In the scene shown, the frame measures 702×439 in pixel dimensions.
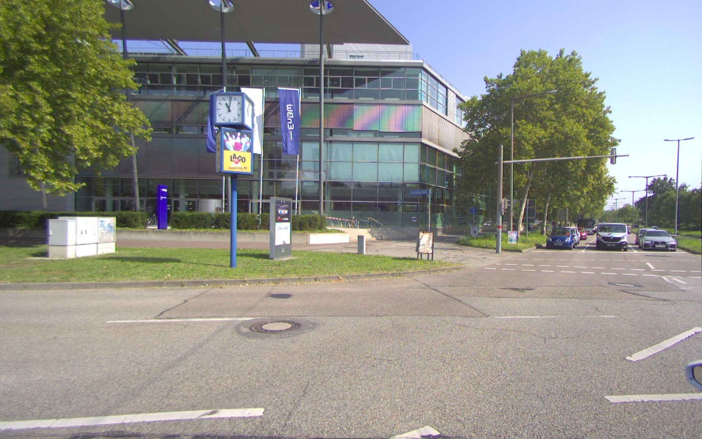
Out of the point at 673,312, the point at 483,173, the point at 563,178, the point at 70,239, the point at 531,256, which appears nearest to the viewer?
the point at 673,312

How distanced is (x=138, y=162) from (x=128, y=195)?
3.43m

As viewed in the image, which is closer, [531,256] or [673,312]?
[673,312]

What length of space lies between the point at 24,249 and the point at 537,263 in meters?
21.8

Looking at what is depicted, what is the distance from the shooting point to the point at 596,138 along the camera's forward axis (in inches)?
1078

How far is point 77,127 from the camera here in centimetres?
1649

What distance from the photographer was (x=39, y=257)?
1306 centimetres

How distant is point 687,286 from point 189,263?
14985 mm

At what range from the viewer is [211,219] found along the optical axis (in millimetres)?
24825

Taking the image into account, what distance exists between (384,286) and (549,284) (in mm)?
4818

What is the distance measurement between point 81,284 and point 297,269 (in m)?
5.39

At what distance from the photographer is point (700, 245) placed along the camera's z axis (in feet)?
77.3

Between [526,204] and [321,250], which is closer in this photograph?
[321,250]

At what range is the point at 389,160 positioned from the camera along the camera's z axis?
36.3m

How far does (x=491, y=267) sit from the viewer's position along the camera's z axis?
14312mm

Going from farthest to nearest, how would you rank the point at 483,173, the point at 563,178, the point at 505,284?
the point at 563,178, the point at 483,173, the point at 505,284

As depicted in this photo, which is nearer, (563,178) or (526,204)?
(526,204)

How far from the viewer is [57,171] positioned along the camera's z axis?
16.3 m

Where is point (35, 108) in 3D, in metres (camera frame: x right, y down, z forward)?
(-12.44, -4.25, 14.05)

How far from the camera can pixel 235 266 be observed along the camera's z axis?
37.2 feet

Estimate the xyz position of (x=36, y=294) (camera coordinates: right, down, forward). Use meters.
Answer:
(-6.98, 1.54, 7.92)

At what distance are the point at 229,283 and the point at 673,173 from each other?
46087 millimetres

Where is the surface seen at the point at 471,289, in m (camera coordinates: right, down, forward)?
(3.01, 1.65, 9.17)
